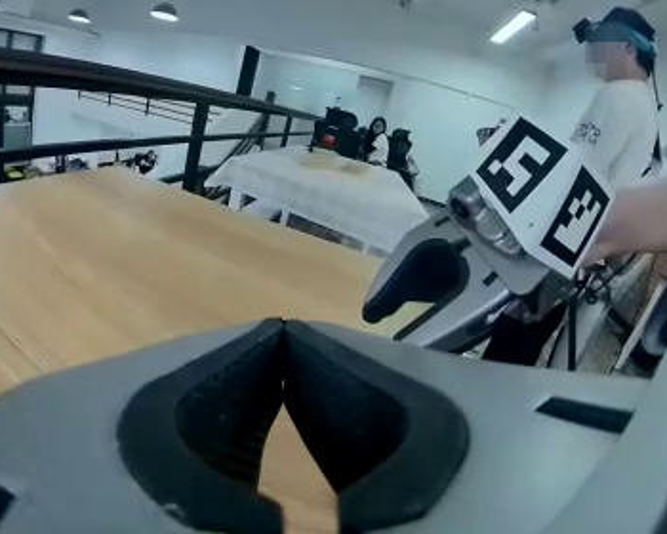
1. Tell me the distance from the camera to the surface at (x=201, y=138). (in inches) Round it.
44 in, roughly.
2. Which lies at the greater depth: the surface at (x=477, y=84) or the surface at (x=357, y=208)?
The surface at (x=477, y=84), I'd say.
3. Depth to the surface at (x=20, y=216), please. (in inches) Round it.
11 in from the camera.
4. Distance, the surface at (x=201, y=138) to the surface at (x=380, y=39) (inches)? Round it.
189 in
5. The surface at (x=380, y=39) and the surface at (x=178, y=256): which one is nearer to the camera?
The surface at (x=178, y=256) is in front.
